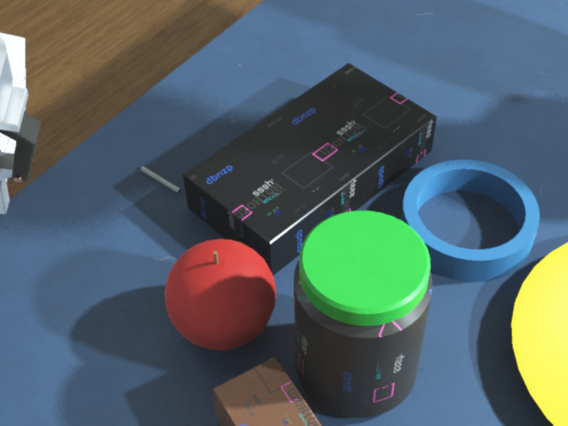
The distance from the camera to the box near <309, 163> comes out to 63.1 cm.
The Euclidean distance from the jar near <360, 312> to the box near <309, 163> measures 19.7 cm.
The segment joining the surface at <431, 335> and the surface at <345, 409> has a length of 8.7 cm.
Looking at the jar near <360, 312> and the surface at <316, 90>, the camera sits closer to the jar near <360, 312>.
In this image, the depth of the surface at <316, 145> is roughly 64.2 cm.
The vector from the surface at <280, 312> to the surface at <420, 318> has a length of 13.9 cm.
distance from the surface at <316, 90> to the surface at <0, 245> is roughly 26.4 cm
Checking the surface at <420, 318> against the surface at <280, 312>, the farther from the camera turns out to be the surface at <280, 312>.
